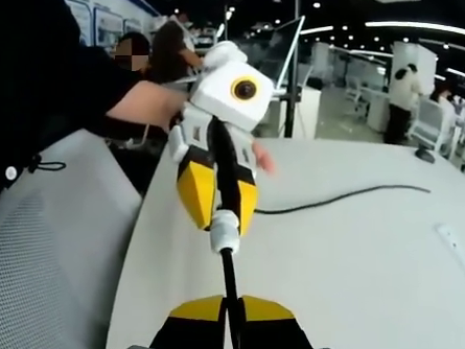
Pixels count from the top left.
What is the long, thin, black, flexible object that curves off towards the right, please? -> A cable
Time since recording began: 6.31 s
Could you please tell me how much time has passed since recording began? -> 6.31 s
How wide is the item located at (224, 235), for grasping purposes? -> 0.019 m
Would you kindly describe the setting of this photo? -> It is a large indoor office or workspace with desks, chairs and people in the background.
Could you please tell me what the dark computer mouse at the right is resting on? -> The white table
